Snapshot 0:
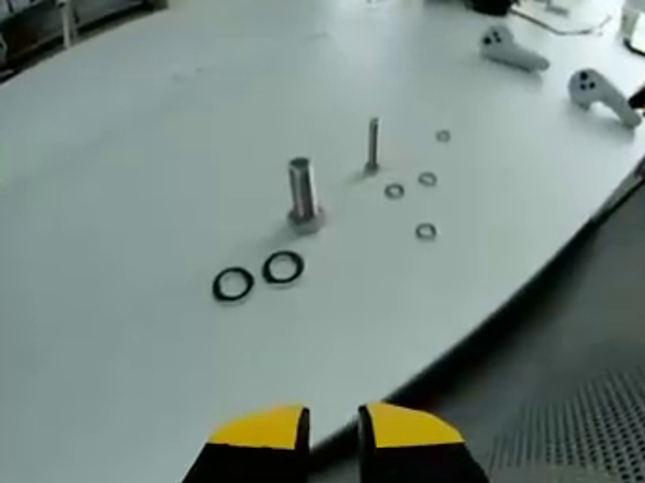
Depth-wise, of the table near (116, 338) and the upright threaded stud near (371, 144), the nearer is the table.
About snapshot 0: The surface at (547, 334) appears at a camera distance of 279 millimeters.
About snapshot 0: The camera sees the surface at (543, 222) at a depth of 348 millimeters.
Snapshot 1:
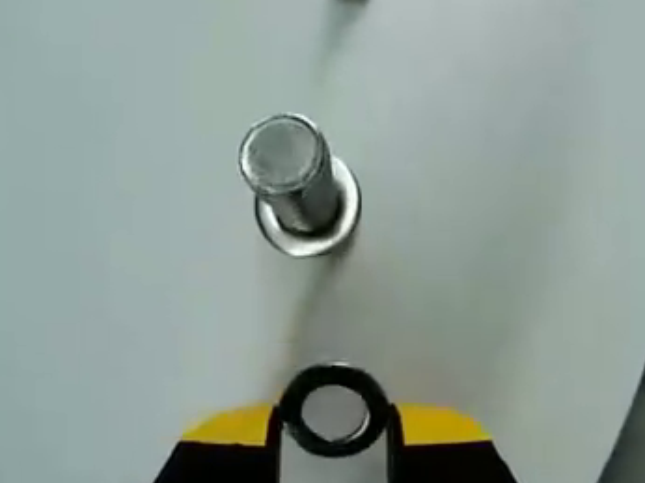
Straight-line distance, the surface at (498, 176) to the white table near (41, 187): 215 millimeters.
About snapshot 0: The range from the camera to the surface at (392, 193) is 384 millimeters.
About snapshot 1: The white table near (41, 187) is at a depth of 163 millimeters.
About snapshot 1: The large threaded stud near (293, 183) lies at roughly 83 millimeters from the camera.
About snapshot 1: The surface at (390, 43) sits 155 millimeters from the camera.
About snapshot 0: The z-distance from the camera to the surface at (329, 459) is 234 millimeters.
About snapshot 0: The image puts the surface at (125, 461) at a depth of 226 millimeters.
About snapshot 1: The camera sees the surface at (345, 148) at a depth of 152 millimeters.
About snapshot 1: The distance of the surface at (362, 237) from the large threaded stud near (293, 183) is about 70 millimeters.
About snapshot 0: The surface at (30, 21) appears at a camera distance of 3316 millimeters.
